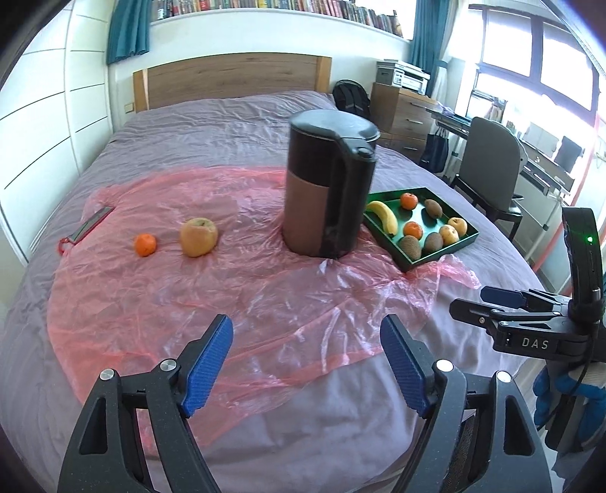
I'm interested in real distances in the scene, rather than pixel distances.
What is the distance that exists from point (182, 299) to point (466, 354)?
44.2 cm

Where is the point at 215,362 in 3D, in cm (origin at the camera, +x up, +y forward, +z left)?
(-4.6, 8.8, 3.8)

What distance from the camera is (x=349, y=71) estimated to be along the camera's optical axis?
1.51 meters

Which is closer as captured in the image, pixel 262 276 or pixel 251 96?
pixel 262 276

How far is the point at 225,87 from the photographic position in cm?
133.3

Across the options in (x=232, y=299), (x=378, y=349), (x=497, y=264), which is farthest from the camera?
(x=497, y=264)

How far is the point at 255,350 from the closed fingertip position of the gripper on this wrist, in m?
0.17

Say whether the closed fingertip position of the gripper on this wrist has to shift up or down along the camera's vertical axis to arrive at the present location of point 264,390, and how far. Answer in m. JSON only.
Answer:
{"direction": "down", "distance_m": 0.119}

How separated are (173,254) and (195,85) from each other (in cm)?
162.7

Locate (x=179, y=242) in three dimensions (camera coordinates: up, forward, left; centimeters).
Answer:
(2.7, 40.7, 24.3)

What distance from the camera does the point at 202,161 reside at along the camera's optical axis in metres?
0.66

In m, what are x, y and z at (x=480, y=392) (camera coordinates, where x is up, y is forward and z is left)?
(-0.049, 0.054, -0.063)

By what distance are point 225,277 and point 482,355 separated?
0.43 meters

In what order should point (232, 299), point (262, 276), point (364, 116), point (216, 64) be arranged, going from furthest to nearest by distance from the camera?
point (364, 116) → point (216, 64) → point (262, 276) → point (232, 299)

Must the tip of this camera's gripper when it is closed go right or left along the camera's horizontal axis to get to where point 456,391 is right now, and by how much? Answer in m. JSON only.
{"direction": "right", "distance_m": 0.051}

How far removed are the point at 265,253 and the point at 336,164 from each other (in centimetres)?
20.1

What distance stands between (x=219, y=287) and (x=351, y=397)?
24.3 centimetres

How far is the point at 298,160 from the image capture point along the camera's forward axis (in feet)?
0.99

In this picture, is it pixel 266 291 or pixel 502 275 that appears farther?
pixel 502 275

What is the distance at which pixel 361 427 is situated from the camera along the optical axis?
0.21 m

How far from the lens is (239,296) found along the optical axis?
12.94 inches

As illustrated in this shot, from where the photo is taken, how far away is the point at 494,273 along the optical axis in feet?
1.27

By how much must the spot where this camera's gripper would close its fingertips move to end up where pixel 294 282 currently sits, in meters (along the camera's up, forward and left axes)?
(-0.004, 0.215, 0.015)

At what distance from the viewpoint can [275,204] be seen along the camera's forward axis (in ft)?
1.63

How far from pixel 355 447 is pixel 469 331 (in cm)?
24.8

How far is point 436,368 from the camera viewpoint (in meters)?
0.07
